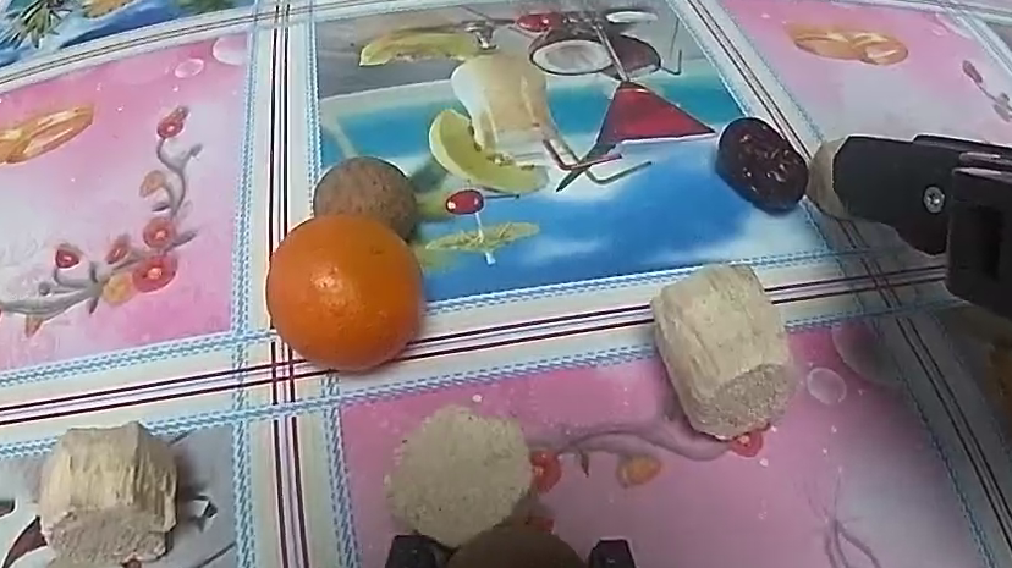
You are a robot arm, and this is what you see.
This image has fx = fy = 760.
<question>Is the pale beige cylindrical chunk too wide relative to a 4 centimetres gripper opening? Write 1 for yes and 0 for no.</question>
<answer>0</answer>
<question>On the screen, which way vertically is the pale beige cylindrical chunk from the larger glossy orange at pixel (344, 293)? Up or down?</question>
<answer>Down</answer>
